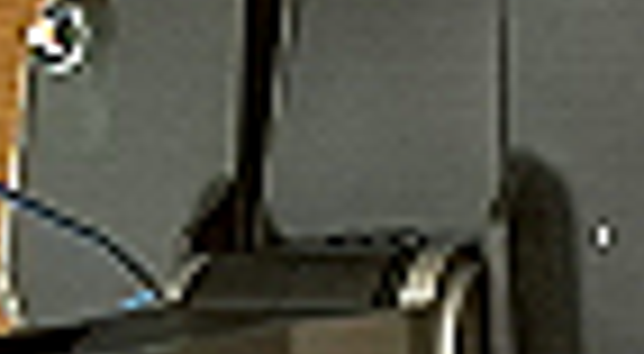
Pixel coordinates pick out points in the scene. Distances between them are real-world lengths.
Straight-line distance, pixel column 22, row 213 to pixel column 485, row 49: 390 mm.
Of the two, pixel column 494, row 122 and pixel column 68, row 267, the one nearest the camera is pixel column 494, row 122.
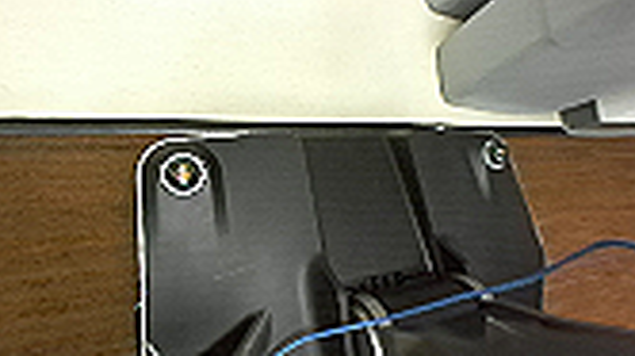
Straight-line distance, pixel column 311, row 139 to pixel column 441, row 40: 636 mm.
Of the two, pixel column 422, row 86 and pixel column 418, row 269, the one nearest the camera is pixel column 418, row 269.
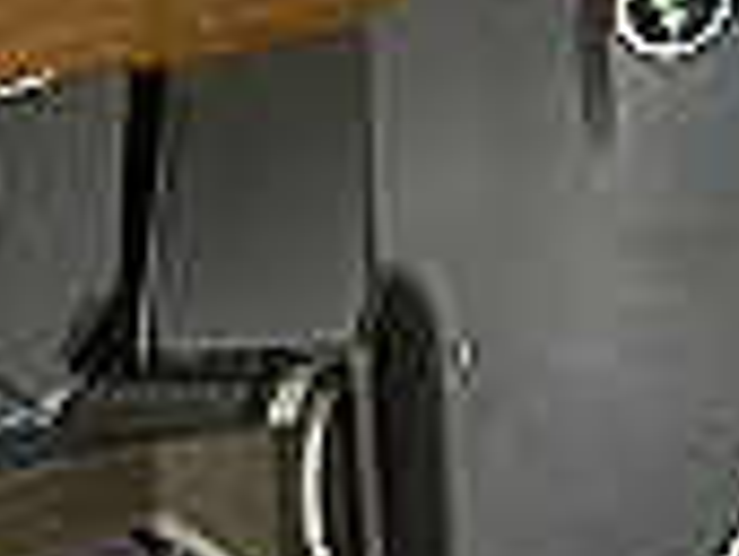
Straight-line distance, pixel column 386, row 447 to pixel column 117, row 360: 209 mm.
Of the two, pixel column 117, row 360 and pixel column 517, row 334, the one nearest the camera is pixel column 517, row 334.
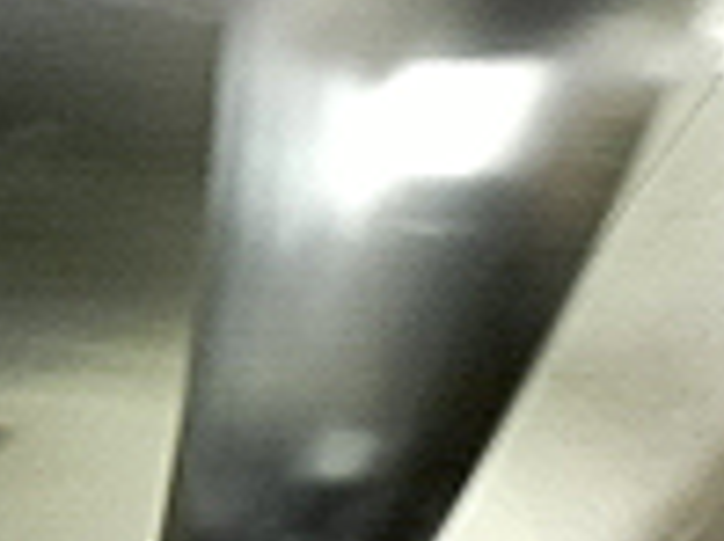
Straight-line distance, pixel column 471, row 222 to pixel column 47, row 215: 114 mm.
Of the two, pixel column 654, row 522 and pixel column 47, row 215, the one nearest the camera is pixel column 47, row 215.
